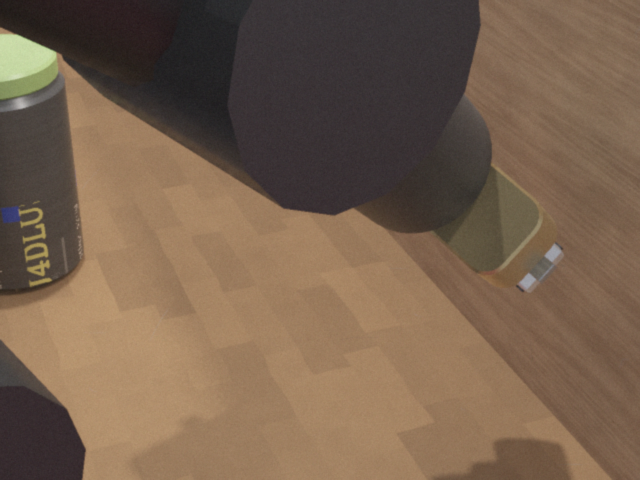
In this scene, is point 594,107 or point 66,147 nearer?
point 594,107

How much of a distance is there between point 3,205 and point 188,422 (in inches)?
7.58

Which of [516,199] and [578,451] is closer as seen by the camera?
[516,199]

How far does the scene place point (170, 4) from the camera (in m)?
0.272

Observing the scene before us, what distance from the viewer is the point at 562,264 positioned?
0.586 meters

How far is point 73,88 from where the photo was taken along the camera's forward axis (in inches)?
40.46

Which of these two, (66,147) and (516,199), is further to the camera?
(66,147)

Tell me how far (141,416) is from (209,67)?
1.270 ft

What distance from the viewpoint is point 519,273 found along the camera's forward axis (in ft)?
1.447

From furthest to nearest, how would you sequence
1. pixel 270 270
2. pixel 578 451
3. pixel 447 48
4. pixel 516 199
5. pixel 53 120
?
1. pixel 270 270
2. pixel 53 120
3. pixel 578 451
4. pixel 516 199
5. pixel 447 48

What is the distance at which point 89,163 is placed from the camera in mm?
893

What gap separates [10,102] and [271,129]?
426mm

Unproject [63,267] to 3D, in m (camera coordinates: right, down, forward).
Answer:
(-0.174, 0.019, 0.733)

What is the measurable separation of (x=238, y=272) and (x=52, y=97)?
6.86 inches

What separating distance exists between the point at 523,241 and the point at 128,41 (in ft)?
0.660

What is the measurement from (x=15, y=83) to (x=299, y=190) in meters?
0.414

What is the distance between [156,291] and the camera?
73.1cm

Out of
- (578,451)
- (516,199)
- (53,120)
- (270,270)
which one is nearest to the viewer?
(516,199)

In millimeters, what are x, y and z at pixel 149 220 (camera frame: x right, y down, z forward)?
(-128, -15, 813)

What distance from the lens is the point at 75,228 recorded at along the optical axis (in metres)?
0.737

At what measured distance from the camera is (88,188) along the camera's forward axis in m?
0.856

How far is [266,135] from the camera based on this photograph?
0.277 metres

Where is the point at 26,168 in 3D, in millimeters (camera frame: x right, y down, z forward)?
(-185, -45, 682)
